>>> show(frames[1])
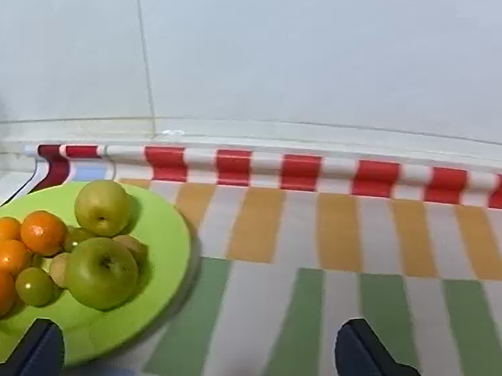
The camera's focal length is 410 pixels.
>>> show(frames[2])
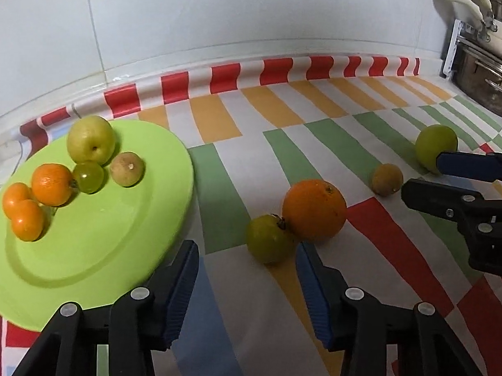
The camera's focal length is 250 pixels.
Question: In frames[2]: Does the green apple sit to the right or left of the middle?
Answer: Right.

